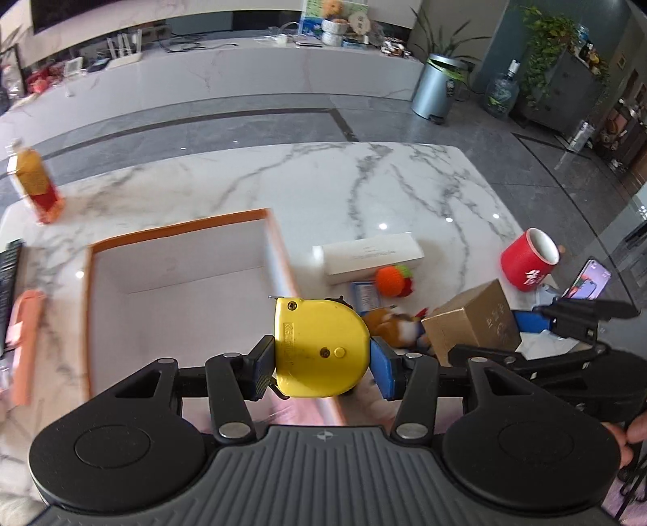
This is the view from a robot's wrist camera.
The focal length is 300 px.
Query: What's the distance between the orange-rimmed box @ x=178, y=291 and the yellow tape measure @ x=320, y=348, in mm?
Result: 296
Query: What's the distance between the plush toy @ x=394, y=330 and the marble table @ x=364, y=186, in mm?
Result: 310
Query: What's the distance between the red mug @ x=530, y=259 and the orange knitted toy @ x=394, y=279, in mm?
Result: 252
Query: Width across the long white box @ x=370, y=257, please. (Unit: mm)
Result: 57
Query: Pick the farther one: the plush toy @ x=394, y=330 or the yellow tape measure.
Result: plush toy
